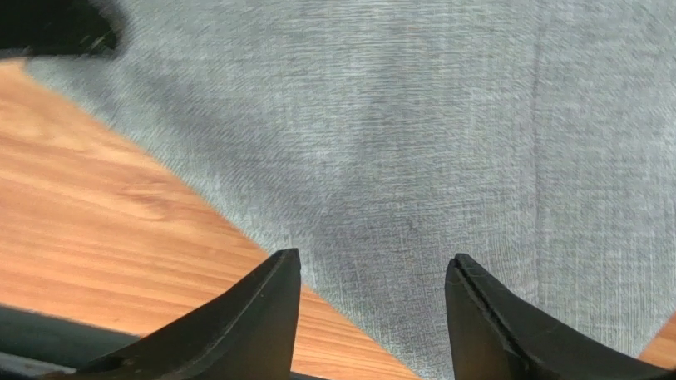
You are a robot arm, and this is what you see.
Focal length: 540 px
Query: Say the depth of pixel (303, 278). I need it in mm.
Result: Maybe 200 millimetres.
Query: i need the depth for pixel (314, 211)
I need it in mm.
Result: About 192 millimetres.
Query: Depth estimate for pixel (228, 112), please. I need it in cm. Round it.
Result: Somewhere near 19 centimetres.
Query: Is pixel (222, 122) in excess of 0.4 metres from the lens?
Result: no
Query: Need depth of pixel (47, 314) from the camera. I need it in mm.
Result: It's roughly 218 millimetres from the lens.
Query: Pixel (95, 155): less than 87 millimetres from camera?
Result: no
